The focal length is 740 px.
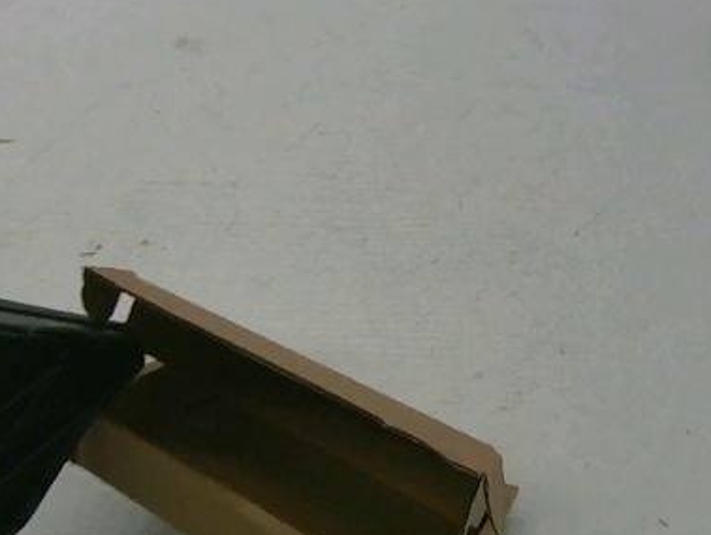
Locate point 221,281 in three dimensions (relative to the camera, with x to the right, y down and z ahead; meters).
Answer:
(-0.064, 0.007, 0.348)

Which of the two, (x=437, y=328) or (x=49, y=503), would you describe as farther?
(x=437, y=328)

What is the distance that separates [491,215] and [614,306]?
0.074 m

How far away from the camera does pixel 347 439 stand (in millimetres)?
252

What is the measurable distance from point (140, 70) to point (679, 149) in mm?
318

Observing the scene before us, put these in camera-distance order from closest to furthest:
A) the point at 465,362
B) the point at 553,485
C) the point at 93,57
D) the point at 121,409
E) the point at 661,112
the point at 121,409 < the point at 553,485 < the point at 465,362 < the point at 661,112 < the point at 93,57

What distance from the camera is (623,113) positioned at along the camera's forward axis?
1.340 feet

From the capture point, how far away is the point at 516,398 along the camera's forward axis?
0.299 meters

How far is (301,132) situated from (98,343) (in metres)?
0.224

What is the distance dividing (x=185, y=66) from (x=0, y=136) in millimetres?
119

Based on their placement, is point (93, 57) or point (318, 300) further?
point (93, 57)

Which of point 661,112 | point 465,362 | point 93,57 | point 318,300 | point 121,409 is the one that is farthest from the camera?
point 93,57

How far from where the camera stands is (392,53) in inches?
18.08

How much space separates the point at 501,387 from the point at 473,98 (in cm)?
18.9

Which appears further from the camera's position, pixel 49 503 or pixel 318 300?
pixel 318 300

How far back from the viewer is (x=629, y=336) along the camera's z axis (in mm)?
315

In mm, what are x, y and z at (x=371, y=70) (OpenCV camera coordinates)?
(9, -117, 449)

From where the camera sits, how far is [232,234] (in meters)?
0.368

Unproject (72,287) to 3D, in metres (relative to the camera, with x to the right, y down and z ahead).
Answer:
(-0.137, 0.010, 0.351)

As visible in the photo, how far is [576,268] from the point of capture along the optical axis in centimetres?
34.0

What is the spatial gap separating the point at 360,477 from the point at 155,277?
0.510ft

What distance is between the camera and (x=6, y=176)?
1.339ft

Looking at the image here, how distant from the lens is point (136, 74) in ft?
1.517
